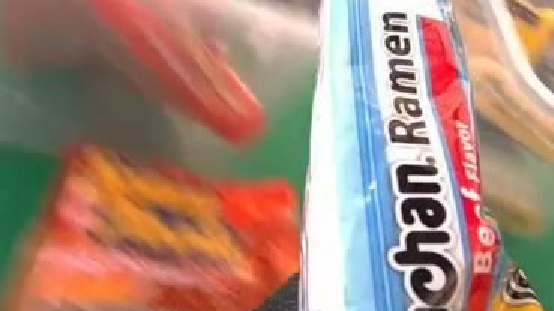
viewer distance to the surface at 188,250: 23.9 cm
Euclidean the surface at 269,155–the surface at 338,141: 27.5 cm
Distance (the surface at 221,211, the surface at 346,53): 19.2 cm
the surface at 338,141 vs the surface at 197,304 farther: the surface at 197,304
